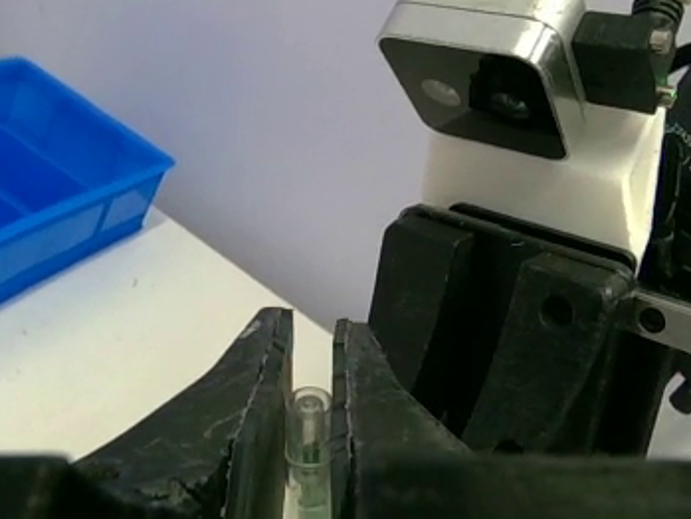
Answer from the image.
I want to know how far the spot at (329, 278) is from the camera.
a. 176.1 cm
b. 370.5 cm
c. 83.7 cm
c
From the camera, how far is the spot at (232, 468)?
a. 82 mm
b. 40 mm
a
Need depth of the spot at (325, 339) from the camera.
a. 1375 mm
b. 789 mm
b
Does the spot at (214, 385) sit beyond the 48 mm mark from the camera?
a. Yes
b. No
a
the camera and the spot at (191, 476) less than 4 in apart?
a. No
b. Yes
b
